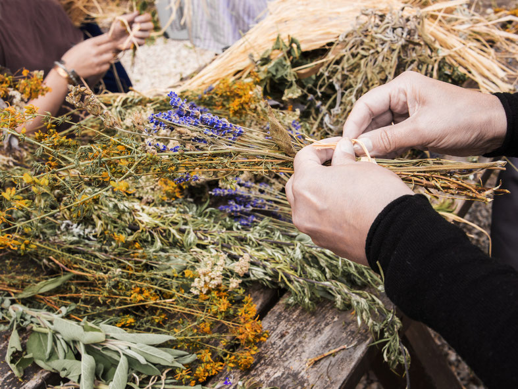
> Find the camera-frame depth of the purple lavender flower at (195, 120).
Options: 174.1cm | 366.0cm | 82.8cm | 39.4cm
39.4cm
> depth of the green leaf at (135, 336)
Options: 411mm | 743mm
411mm
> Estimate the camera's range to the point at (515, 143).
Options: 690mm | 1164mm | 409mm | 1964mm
409mm
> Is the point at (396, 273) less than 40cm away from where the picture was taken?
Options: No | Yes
Yes
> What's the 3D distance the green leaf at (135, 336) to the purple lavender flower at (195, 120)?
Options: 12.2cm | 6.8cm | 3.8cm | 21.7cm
21.7cm
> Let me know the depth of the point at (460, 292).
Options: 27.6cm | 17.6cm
27.6cm
